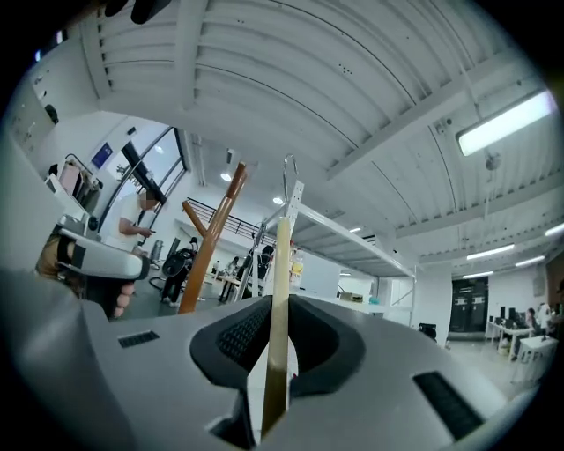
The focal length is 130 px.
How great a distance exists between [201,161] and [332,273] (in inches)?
246.32

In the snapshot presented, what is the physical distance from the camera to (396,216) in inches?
74.82

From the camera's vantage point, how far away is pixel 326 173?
160.1 centimetres

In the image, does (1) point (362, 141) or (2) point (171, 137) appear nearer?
(1) point (362, 141)

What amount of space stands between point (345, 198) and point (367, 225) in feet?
2.260

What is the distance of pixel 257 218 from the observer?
6.948 m

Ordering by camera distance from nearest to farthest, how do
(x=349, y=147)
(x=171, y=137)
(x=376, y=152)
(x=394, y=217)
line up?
(x=376, y=152)
(x=349, y=147)
(x=394, y=217)
(x=171, y=137)

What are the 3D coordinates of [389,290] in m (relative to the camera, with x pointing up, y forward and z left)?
(-0.921, 1.582, -1.621)

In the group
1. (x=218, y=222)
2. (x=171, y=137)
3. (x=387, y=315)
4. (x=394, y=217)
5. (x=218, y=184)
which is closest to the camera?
(x=218, y=222)

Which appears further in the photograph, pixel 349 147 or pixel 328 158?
pixel 328 158

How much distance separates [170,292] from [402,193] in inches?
170.09

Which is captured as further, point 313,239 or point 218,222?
point 313,239

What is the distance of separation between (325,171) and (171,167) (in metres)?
5.747

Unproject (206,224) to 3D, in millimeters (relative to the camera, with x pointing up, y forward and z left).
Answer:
(244, 5821, 3604)

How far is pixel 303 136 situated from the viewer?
125.7 centimetres

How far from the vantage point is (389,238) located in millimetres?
2106

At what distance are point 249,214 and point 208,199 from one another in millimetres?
2242

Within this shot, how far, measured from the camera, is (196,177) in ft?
18.412

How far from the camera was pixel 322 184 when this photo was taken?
182.7 cm

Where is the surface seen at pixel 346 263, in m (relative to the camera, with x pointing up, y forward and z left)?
(-0.414, 1.477, -0.768)

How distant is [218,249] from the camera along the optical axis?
21.391 ft

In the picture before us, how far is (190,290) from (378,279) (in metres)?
2.346

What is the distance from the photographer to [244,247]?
21.359ft
